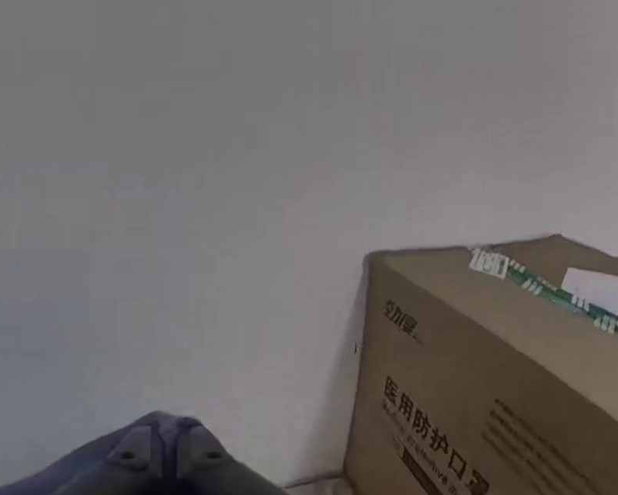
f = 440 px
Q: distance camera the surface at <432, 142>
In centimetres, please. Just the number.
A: 77.1
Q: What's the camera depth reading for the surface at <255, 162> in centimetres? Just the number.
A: 65.1
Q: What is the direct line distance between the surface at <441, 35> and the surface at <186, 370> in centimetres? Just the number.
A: 73.1
